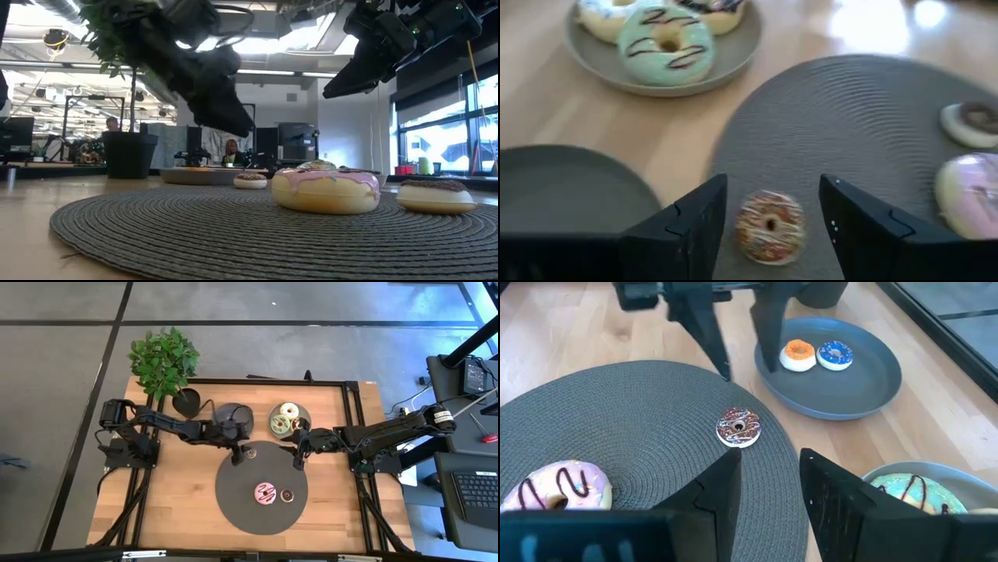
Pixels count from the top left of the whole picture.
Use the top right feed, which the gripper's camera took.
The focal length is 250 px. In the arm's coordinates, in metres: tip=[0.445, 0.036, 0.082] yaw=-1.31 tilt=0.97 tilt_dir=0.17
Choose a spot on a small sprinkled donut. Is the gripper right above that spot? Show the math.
Small sprinkled donut: at (769, 225)
Where the gripper would land: (753, 231)
Gap right in the picture ≈ 0.010 m
Gap up in the picture ≈ 0.003 m
Picture right, in the arm's axes = (cos(yaw), sin(yaw)) = (cos(-1.31), sin(-1.31)) = (0.258, -0.966)
Picture up, in the arm's axes = (-sin(yaw), cos(yaw)) = (0.966, 0.258)
Move = gap right × picture right + gap up × picture up = 0.010 × (0.258, -0.966) + 0.003 × (0.966, 0.258) = (0.005, -0.009) m
Goal = tip + move = (0.445, 0.036) + (0.005, -0.009) = (0.450, 0.027) m
Length of the move = √(0.005² + (-0.009)²) = 0.010 m
Lined up (within 0.02 m)? 0.010 < 0.02, so yes
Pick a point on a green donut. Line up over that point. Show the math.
Green donut: at (668, 50)
Where the gripper would land: (753, 231)
Gap right in the picture ≈ -0.081 m
Gap up in the picture ≈ 0.151 m
Picture right, in the arm's axes = (cos(yaw), sin(yaw)) = (cos(-1.31), sin(-1.31)) = (0.258, -0.966)
Picture up, in the arm's axes = (-sin(yaw), cos(yaw)) = (0.966, 0.258)
Move = gap right × picture right + gap up × picture up = -0.081 × (0.258, -0.966) + 0.151 × (0.966, 0.258) = (0.125, 0.117) m
Goal = tip + move = (0.445, 0.036) + (0.125, 0.117) = (0.570, 0.153) m
Length of the move = √(0.125² + 0.117²) = 0.171 m
Already lined up (within 0.02 m)? 0.171 ≥ 0.02, so no
